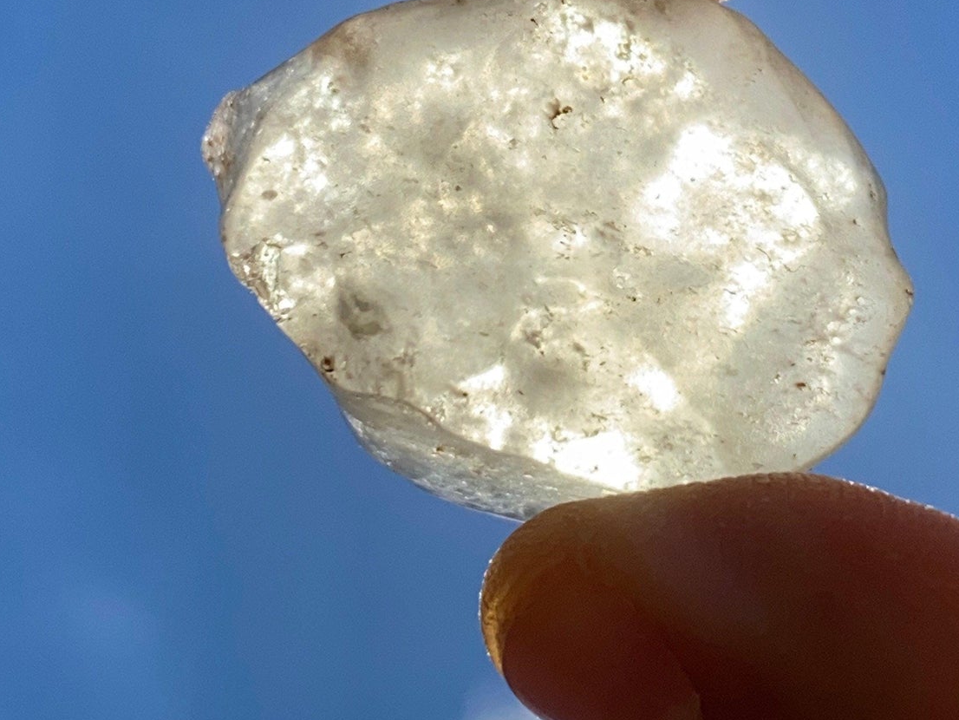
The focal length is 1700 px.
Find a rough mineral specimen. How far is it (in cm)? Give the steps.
Position in the image: (564, 239)
Endpoints: (204, 153), (905, 314)
Size in the image = sqrt((905 - 204)**2 + (314 - 153)**2) = 719 px
Real size ~ 3.2 cm
Depth = focal length * real size / size in the image = 1700 * 3.2 / 719 = 7.6 cm
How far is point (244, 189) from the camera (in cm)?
7.4
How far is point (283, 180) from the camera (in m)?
0.075
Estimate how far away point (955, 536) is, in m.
0.061
